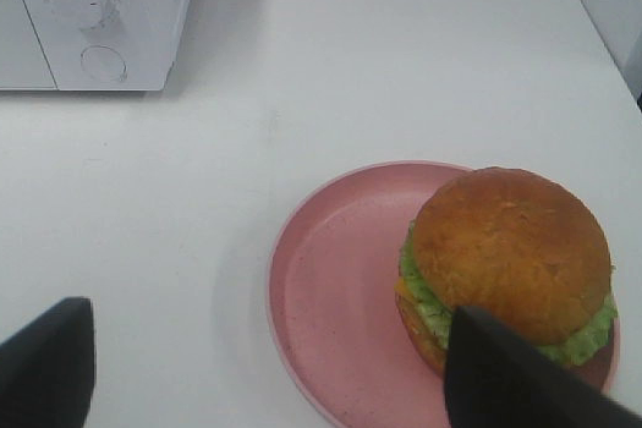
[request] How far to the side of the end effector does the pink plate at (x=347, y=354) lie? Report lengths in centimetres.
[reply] 4.7 centimetres to the right
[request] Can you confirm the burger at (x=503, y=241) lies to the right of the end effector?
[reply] yes
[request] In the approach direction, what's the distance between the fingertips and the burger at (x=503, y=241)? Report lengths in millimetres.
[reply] 176 millimetres
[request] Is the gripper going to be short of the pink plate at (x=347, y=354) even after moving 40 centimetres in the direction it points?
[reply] no
